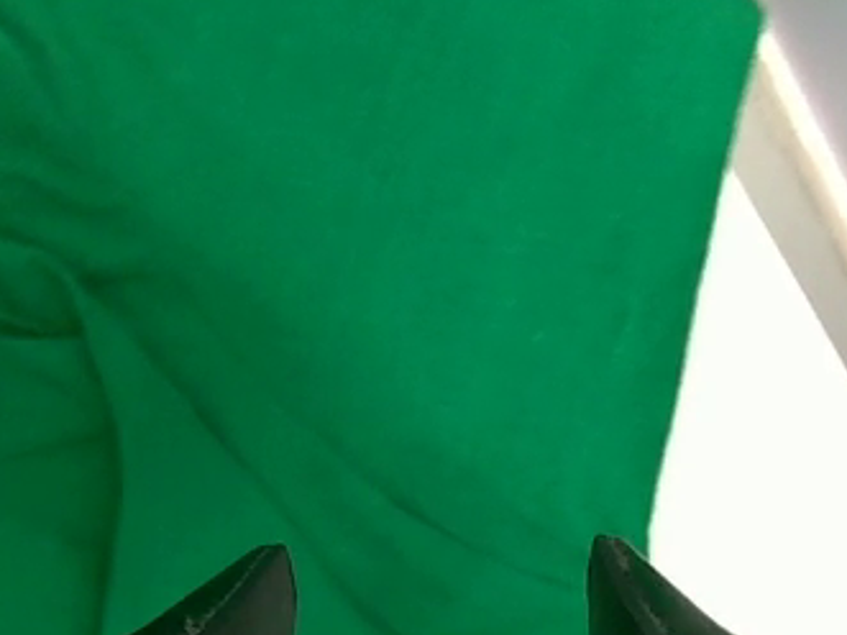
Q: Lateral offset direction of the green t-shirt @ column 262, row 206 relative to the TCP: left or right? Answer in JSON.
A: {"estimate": "left"}
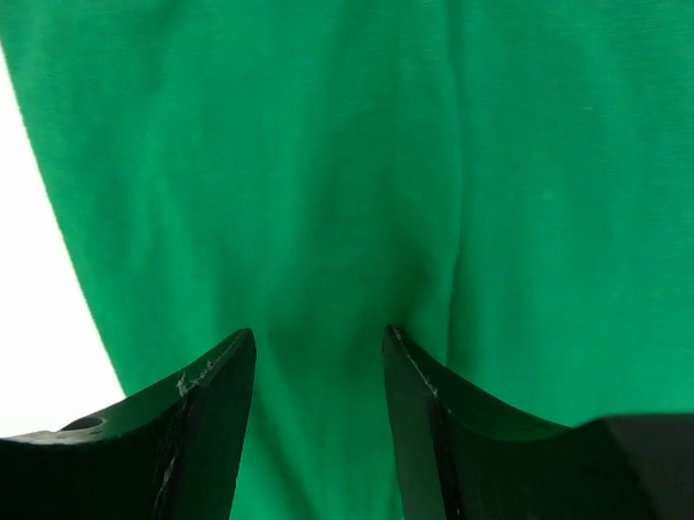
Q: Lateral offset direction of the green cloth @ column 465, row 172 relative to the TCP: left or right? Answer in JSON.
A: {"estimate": "right"}
